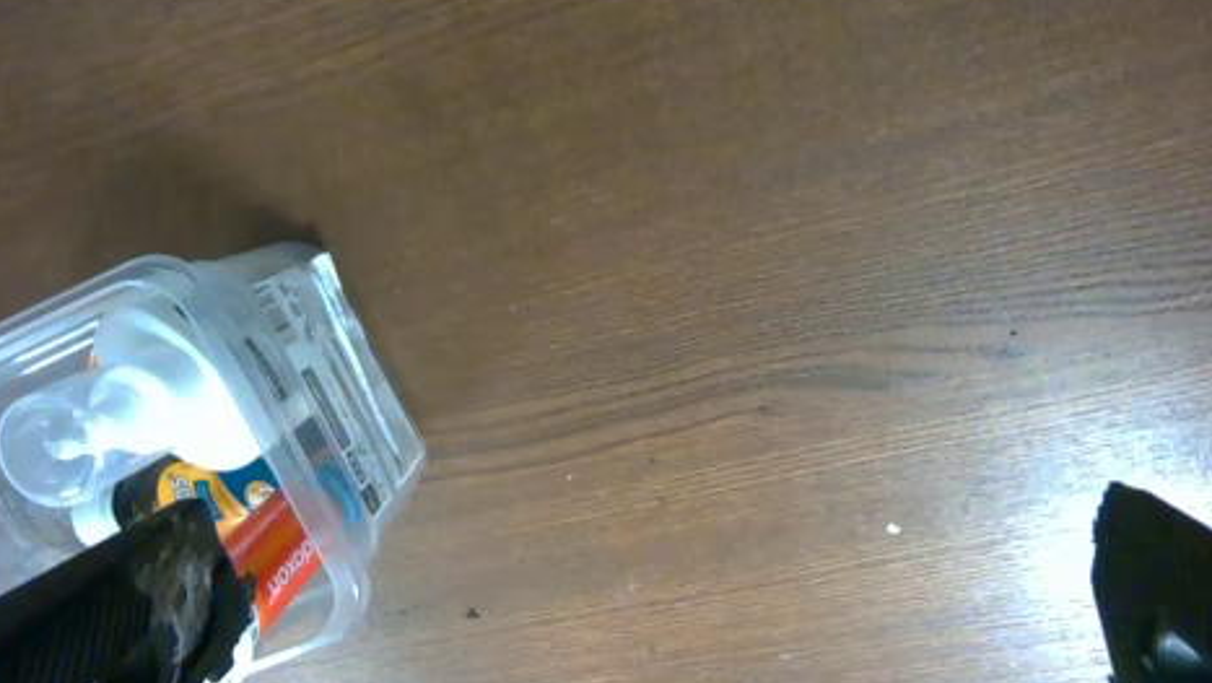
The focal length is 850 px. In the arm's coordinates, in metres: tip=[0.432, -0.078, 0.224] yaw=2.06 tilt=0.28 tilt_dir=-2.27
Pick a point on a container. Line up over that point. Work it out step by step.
Container: at (203, 359)
Where the gripper would land: (695, 232)
Offset right in the picture: about -0.139 m
Offset up in the picture: about -0.026 m
Picture right, in the arm's axes = (cos(yaw), sin(yaw)) = (cos(2.06), sin(2.06)) = (-0.470, 0.883)
Picture up, in the arm's axes = (-sin(yaw), cos(yaw)) = (-0.883, -0.470)
Move = offset right * picture right + offset up * picture up = -0.139 * (-0.470, 0.883) + (-0.026) * (-0.883, -0.470) = (0.088, -0.111) m
Target = tip + move = (0.432, -0.078) + (0.088, -0.111) = (0.520, -0.189) m
Distance to move = sqrt(0.088^2 + (-0.111)^2) = 0.142 m
Lined up to begin with (within 0.02 m)? 0.142 >= 0.02, so no
